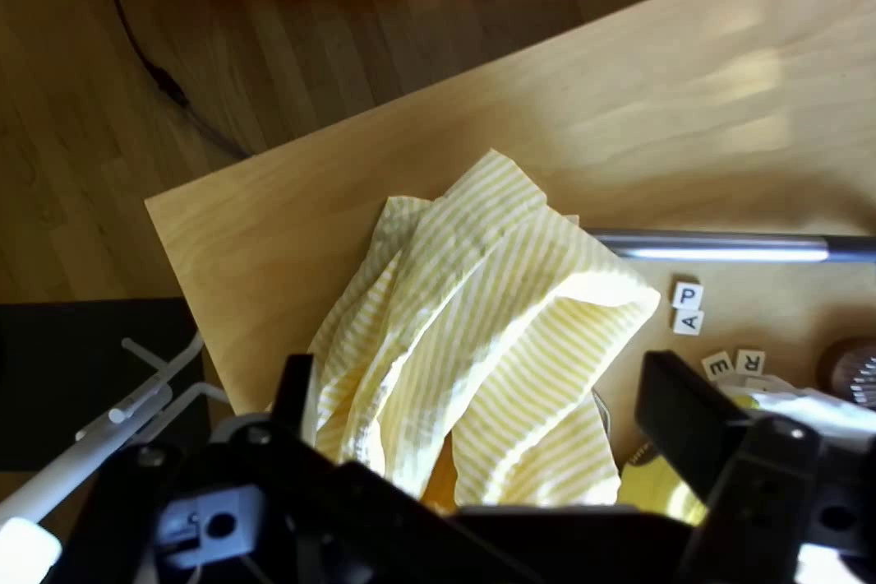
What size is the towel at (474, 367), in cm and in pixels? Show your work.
Actual size: about 23.1 cm
Endpoints: (446, 498), (518, 168)
Size in pixels = sqrt((518 - 446)^2 + (498 - 168)^2) = 338 px
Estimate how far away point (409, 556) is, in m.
0.078
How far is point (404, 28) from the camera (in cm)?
112.4
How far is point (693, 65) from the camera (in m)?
0.403
